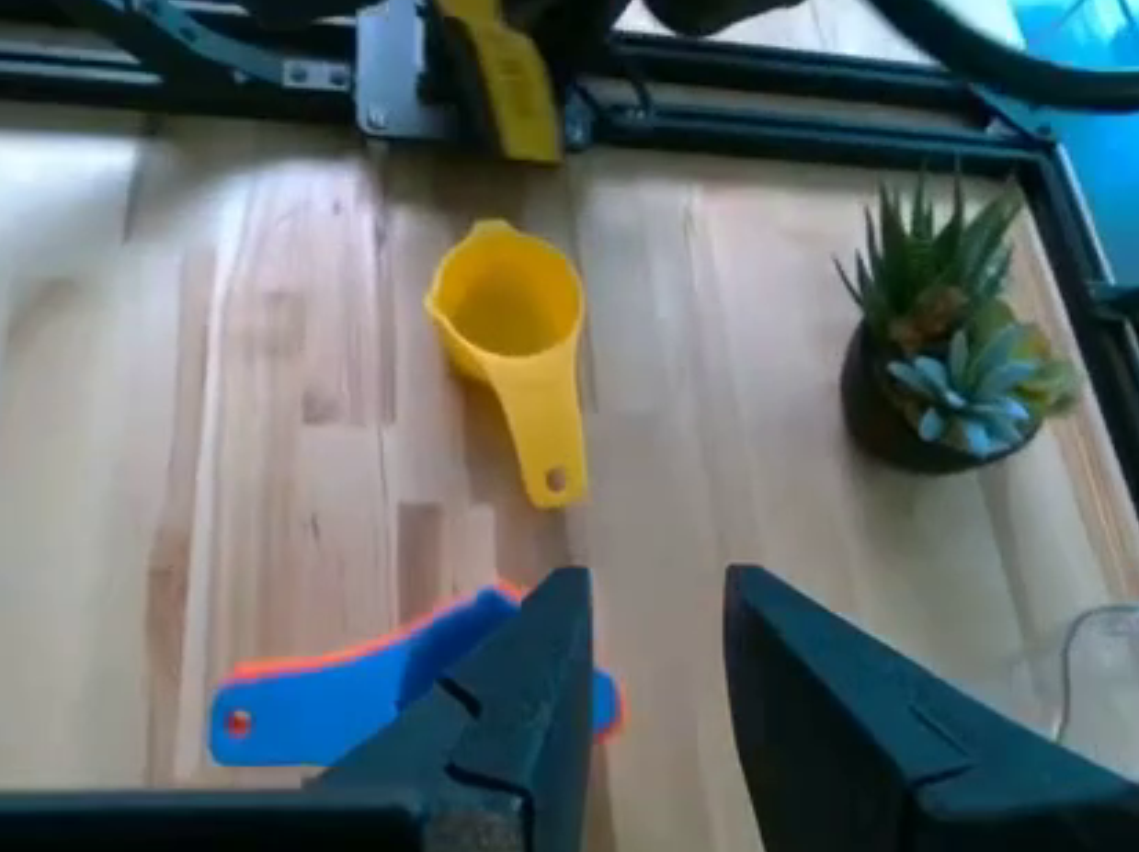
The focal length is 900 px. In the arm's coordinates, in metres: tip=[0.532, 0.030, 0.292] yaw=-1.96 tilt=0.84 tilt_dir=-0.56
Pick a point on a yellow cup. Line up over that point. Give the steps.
Yellow cup: pixel (506, 290)
Spot straight below the gripper: (472, 809)
Error right in the picture ≈ 0.001 m
Error up in the picture ≈ 0.245 m
Picture right, in the arm's axes = (cos(yaw), sin(yaw)) = (cos(-1.96), sin(-1.96)) = (-0.379, -0.925)
Picture up, in the arm's axes = (-sin(yaw), cos(yaw)) = (0.925, -0.379)
Move = error right × picture right + error up × picture up = 0.001 × (-0.379, -0.925) + 0.245 × (0.925, -0.379) = (0.226, -0.094) m
Target = tip + move = (0.532, 0.030) + (0.226, -0.094) = (0.758, -0.064) m
Distance to move = √(0.226² + (-0.094)²) = 0.245 m
Already lined up (within 0.02 m)? 0.245 ≥ 0.02, so no
